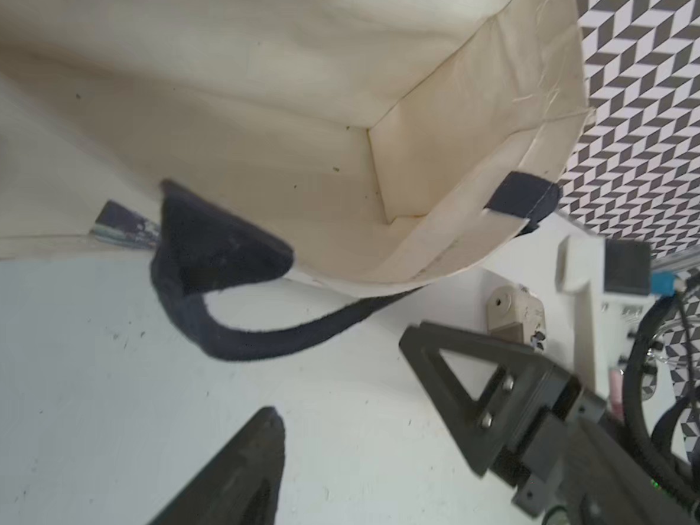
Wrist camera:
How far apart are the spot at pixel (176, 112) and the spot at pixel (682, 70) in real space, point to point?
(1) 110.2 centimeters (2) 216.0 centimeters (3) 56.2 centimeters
(3) 56.2 centimeters
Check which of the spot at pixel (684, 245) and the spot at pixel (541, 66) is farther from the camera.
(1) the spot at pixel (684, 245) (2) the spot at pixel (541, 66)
(1) the spot at pixel (684, 245)
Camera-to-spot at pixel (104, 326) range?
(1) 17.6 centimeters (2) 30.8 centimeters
(2) 30.8 centimeters
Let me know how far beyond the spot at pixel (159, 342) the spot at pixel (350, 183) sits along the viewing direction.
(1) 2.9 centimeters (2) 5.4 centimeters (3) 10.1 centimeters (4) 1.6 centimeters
(3) 10.1 centimeters
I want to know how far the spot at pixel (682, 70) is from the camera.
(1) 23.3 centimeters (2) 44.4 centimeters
(2) 44.4 centimeters
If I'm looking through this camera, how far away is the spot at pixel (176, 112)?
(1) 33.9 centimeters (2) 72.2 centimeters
(1) 33.9 centimeters
